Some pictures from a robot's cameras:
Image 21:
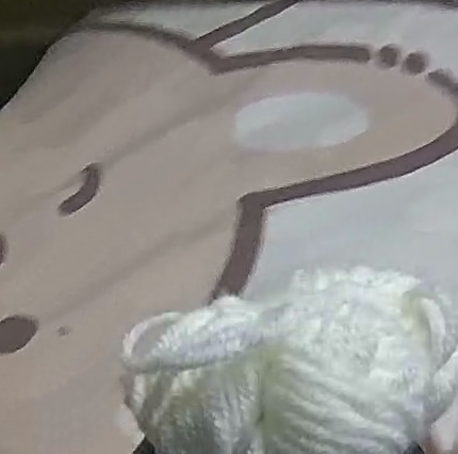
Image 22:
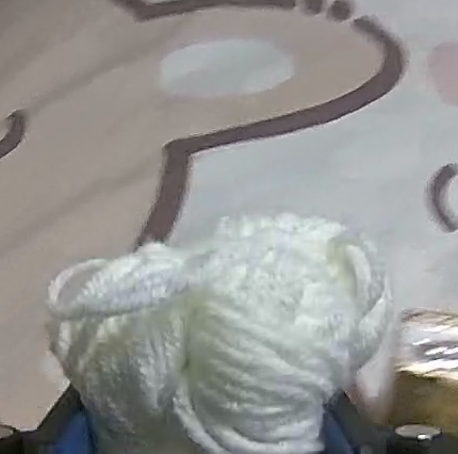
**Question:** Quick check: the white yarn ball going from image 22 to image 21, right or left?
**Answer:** Right.

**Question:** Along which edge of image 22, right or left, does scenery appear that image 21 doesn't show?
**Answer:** Right.

